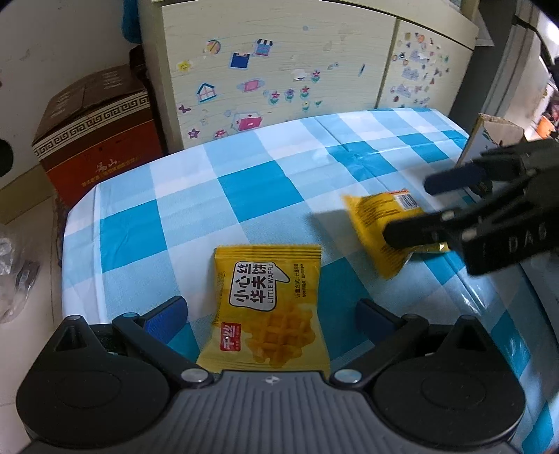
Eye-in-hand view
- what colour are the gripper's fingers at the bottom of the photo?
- they're black.
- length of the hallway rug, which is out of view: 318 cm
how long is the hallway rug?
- 318 cm
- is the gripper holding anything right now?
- it doesn't look like it's gripping anything, its open fingers are just on either side of a small yellow packet.
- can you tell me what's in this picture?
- a black gripper reaches over a blue and white checked surface with a small packet between its fingers, while another black gripper is by a second packet on the right and a pale box with little colourful drawings sits behind.
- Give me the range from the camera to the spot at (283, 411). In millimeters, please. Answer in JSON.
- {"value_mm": 47}
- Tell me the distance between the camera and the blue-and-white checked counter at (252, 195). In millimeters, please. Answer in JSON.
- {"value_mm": 200}
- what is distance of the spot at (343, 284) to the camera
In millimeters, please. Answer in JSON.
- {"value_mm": 159}
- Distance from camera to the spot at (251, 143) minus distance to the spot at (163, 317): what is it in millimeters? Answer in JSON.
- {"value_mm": 126}
